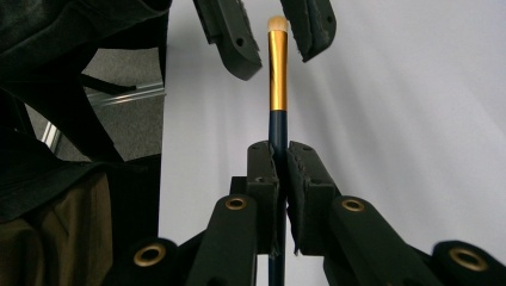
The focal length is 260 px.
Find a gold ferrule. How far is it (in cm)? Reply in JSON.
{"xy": [278, 37], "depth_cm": 9.2}
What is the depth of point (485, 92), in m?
0.23
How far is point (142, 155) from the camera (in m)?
1.01
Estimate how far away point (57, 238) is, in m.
0.28
